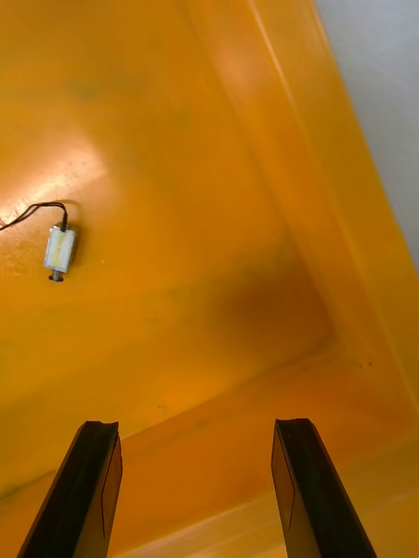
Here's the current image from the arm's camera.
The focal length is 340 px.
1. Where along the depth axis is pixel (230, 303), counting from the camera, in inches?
Somewhere near 7.1 inches.
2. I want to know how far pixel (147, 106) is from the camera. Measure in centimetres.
15.1 centimetres from the camera.
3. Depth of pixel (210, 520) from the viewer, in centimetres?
13.9 centimetres from the camera.
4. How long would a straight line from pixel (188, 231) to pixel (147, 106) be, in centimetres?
It's about 5.9 centimetres.
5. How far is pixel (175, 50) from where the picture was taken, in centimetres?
About 14.5 centimetres.
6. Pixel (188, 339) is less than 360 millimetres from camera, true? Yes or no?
Yes.
